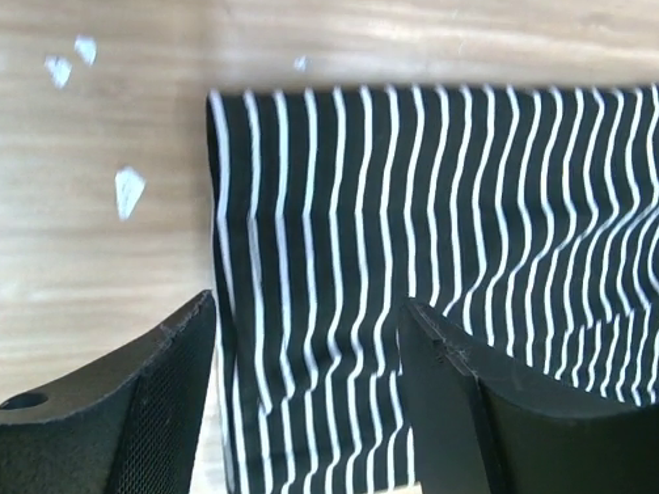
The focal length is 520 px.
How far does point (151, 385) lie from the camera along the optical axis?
0.087 m

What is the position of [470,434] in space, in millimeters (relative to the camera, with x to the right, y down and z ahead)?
(23, 30, 83)

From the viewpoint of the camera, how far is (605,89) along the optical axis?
0.202 m

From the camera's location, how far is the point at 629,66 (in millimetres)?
203

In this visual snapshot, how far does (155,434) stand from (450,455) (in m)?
0.054

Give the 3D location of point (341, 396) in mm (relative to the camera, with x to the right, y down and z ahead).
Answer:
(5, 63, 217)

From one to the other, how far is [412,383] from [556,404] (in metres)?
0.059

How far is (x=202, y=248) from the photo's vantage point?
0.604 ft

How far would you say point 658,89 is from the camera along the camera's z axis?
0.209 metres

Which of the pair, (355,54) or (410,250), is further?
(410,250)

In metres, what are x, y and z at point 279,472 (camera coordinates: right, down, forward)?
(-0.022, 0.097, 0.222)

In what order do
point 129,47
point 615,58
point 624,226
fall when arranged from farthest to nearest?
point 624,226
point 615,58
point 129,47

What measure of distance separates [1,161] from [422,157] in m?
0.140

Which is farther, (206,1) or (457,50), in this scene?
(457,50)

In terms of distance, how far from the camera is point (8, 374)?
7.10 inches

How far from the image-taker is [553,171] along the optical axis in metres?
0.208

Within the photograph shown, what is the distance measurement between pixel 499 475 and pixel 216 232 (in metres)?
0.129

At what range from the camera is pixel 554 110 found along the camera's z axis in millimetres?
197

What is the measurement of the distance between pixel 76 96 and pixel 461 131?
0.131 metres

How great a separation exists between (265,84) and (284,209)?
42mm

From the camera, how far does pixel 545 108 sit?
196 millimetres

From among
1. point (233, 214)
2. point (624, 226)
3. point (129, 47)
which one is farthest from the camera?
point (624, 226)

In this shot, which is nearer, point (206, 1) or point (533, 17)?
point (206, 1)
